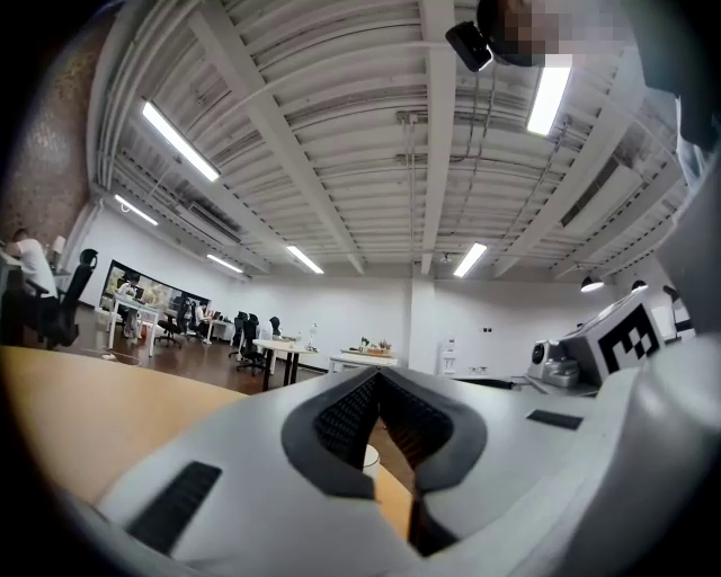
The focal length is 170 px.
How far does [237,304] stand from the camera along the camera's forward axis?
13.466ft

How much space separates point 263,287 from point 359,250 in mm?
2914

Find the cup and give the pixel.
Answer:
(372,454)

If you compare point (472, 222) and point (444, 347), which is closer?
point (472, 222)

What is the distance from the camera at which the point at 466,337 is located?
339.1 centimetres

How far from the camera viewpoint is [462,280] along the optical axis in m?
3.731

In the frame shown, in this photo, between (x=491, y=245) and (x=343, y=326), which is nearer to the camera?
(x=491, y=245)

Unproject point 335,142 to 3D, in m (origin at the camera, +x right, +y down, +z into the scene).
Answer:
(-0.348, -1.480, 1.435)

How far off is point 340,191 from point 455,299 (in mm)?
3254

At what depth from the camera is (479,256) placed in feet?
7.532

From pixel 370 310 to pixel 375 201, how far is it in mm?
2406

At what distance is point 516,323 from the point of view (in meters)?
3.240

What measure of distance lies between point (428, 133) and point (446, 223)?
153.0 centimetres

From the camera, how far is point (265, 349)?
2.466 meters

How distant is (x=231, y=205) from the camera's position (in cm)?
210.4

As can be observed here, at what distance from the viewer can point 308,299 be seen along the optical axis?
4.072 metres

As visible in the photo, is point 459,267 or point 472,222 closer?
point 472,222

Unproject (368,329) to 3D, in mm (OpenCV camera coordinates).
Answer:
(8, 1006, 3735)
